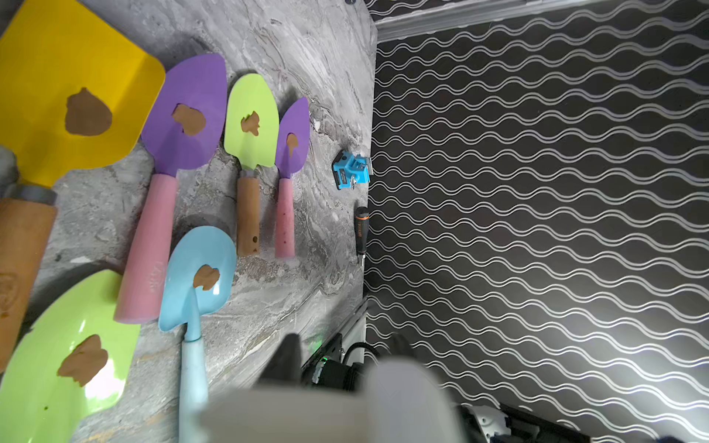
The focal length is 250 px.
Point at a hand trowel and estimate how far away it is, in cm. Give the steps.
Position in the image: (252, 111)
Opposite edges: (237, 252), (258, 74)
Span in the image = √((258 - 237)² + (252 - 74)²) = 179 px
Real span ≈ 19.1 cm
Distance = focal length · real span / span in the image = 250 · 19.1 / 179 = 26.7 cm
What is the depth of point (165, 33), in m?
0.202
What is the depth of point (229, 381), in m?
0.086
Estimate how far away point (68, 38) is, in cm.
14.2
